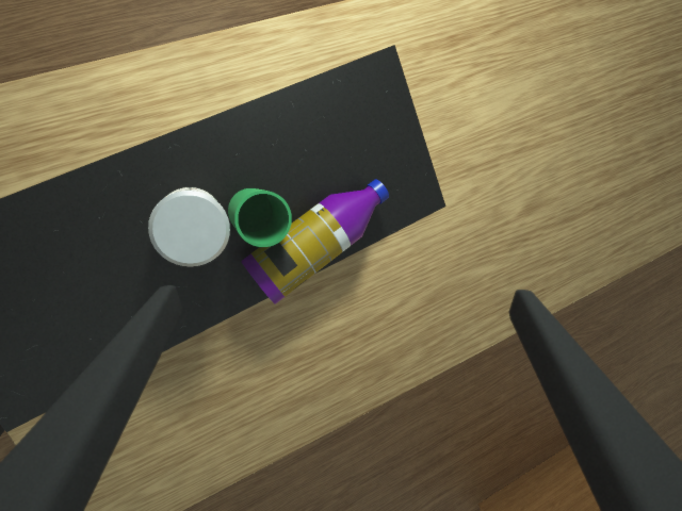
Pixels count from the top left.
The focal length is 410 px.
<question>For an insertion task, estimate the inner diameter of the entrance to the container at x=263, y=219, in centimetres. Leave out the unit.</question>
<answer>5.3</answer>
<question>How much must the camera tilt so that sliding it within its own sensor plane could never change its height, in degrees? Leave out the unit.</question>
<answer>22</answer>
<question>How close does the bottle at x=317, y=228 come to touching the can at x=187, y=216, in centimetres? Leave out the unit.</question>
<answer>3.7</answer>
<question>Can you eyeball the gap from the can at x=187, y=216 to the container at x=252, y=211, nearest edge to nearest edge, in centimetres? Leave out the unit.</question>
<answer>0.6</answer>
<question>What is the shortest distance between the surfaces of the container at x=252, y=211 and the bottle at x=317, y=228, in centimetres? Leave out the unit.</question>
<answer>0.7</answer>
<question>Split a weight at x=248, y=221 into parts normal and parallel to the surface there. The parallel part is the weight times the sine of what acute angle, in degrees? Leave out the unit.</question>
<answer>0</answer>
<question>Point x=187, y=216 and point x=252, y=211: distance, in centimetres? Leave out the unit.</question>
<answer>13.1</answer>
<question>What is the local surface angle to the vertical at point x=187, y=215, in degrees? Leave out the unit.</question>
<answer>90</answer>
